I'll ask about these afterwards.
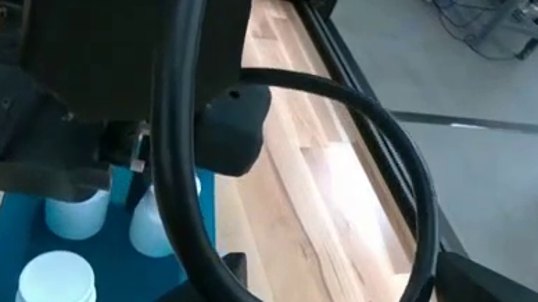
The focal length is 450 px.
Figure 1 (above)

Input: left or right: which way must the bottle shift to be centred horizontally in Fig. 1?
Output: Right.
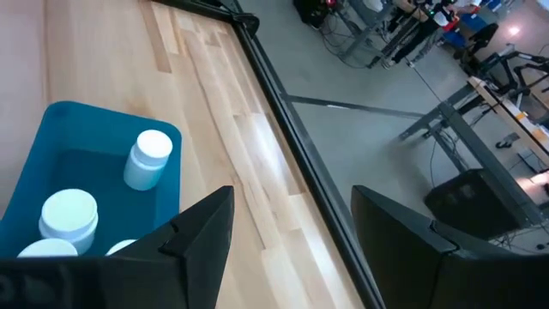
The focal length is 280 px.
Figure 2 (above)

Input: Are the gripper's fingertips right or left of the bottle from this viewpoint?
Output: Right.
